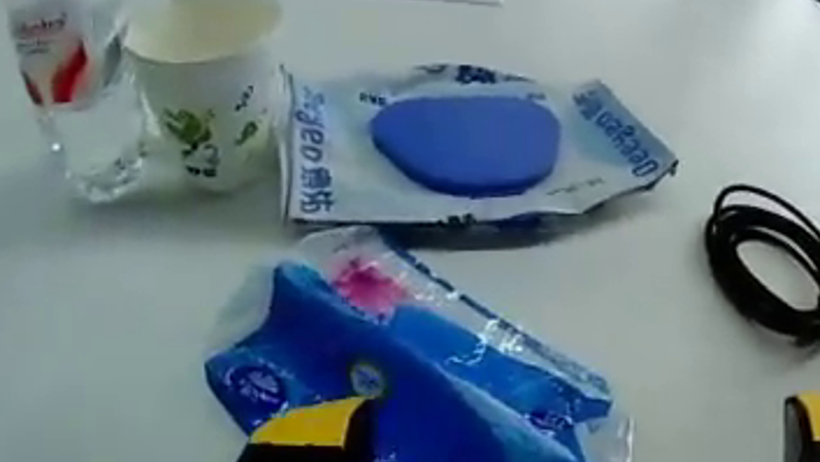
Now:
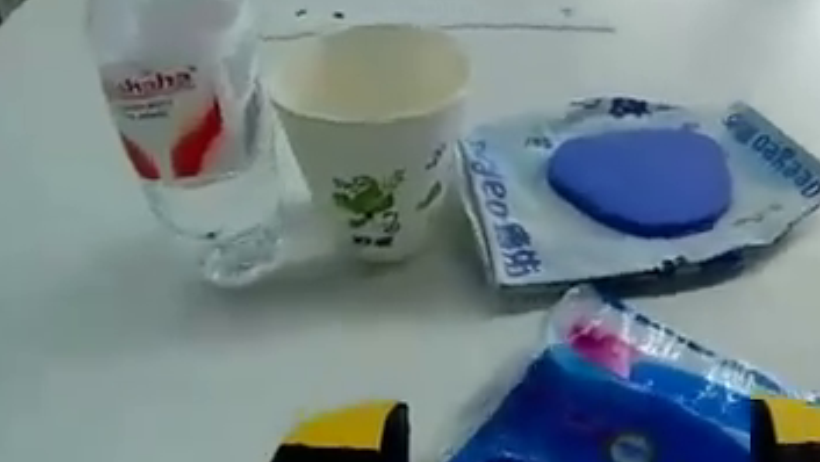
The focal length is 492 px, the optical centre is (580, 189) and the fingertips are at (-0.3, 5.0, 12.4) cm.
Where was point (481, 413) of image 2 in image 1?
[239, 322]
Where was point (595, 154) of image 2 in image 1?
[423, 114]
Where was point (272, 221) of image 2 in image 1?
[132, 149]
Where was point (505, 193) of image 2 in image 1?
[322, 141]
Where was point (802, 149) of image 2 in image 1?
[644, 128]
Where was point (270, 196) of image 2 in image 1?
[130, 126]
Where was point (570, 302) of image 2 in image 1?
[336, 239]
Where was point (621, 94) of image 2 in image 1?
[470, 62]
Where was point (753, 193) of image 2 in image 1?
[579, 166]
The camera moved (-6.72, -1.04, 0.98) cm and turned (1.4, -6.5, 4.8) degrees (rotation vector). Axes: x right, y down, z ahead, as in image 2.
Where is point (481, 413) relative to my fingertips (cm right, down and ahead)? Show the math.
In image 1: (239, 322)
Lens distortion: too large to triangulate
Estimated depth ~ 15.9 cm
Right of the camera ~ -3.5 cm
Down from the camera ~ 7.9 cm
From the fingertips = (right, down, depth) - fingertips = (-3.5, 7.9, 15.9) - (-0.3, 5.0, 12.4) = (-3.2, 2.9, 3.5) cm
Between the fingers? no
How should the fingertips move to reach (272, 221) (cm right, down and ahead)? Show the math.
In image 1: (132, 149)
Lens distortion: too large to triangulate
Estimated depth ~ 16.9 cm
Right of the camera ~ -12.3 cm
Down from the camera ~ 1.3 cm
From the fingertips = (right, down, depth) - fingertips = (-12.3, 1.3, 16.9) - (-0.3, 5.0, 12.4) = (-12.0, -3.7, 4.5) cm
Between the fingers? no
